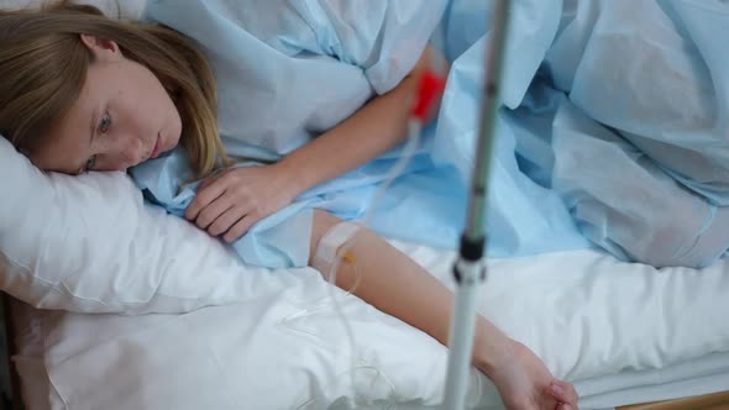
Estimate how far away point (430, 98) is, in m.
1.475
